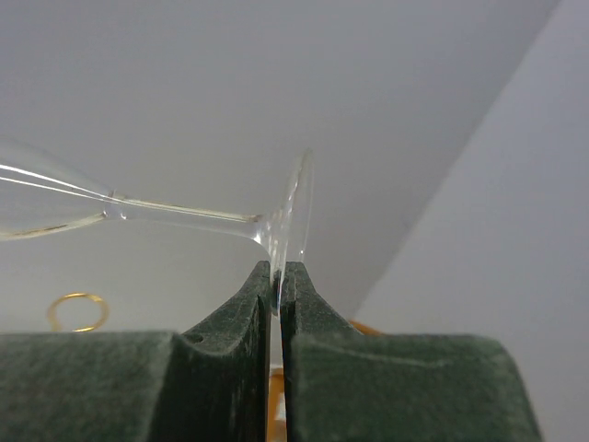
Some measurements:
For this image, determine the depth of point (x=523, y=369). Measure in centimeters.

39.0 centimeters.

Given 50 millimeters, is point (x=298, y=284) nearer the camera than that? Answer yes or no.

No.

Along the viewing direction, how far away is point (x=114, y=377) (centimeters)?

3.2 centimeters.

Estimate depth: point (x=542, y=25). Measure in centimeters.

44.4 centimeters.

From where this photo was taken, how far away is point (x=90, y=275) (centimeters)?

55.7 centimeters.

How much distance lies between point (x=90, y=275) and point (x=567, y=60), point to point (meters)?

0.694 meters.

